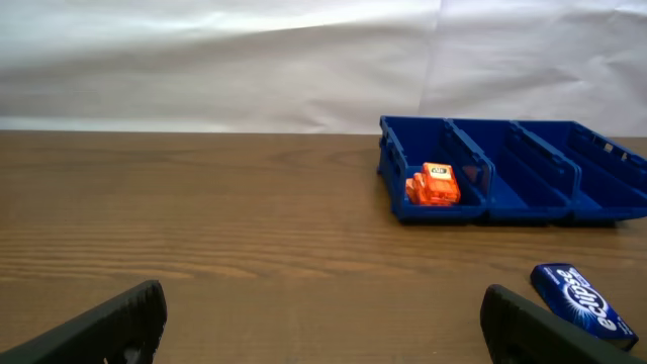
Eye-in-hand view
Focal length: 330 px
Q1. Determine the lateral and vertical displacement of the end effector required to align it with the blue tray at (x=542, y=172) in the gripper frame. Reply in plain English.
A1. The sideways and vertical offset from the gripper's axis to the blue tray at (x=542, y=172) is 27cm to the right and 10cm down.

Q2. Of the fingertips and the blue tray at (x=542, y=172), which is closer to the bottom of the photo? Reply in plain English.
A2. The fingertips are closer to the bottom edge than the blue tray at (x=542, y=172).

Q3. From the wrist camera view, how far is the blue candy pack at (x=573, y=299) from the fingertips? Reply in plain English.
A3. The gap from the gripper tips to the blue candy pack at (x=573, y=299) is around 29cm.

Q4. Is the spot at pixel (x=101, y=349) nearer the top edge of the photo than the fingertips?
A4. No.

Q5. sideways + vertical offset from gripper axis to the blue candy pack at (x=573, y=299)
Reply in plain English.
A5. Aligning the claw with the blue candy pack at (x=573, y=299) in the tool frame takes 21cm to the right and 14cm down.

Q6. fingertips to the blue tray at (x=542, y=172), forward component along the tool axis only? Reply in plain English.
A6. The fingertips would draw even with the blue tray at (x=542, y=172) after a forward move of 32cm.

